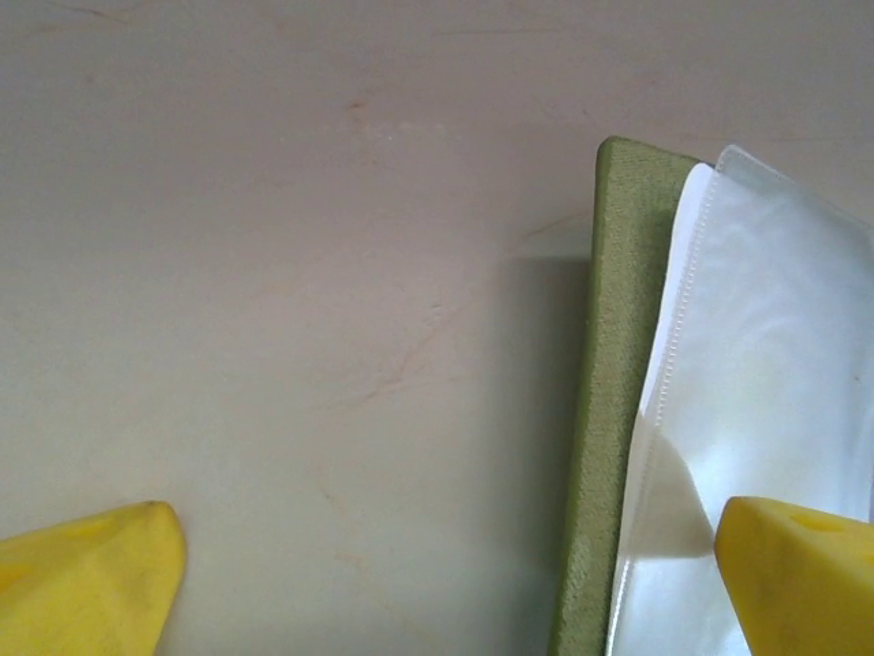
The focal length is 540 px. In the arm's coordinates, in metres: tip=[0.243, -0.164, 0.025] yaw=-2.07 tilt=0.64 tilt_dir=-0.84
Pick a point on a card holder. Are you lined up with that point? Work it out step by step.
Card holder: at (598, 410)
Spot straight below the gripper: (431, 514)
Gap right in the picture ≈ 0.029 m
Gap up in the picture ≈ 0.020 m
Picture right, in the arm's axes = (cos(yaw), sin(yaw)) = (cos(-2.07), sin(-2.07)) = (-0.479, -0.878)
Picture up, in the arm's axes = (-sin(yaw), cos(yaw)) = (0.878, -0.479)
Move = gap right · picture right + gap up · picture up = 0.029 · (-0.479, -0.878) + 0.020 · (0.878, -0.479) = (0.004, -0.035) m
Target = tip + move = (0.243, -0.164) + (0.004, -0.035) = (0.247, -0.199) m
Distance to move = √(0.004² + (-0.035)²) = 0.035 m
Lined up (within 0.02 m)? 0.035 ≥ 0.02, so no
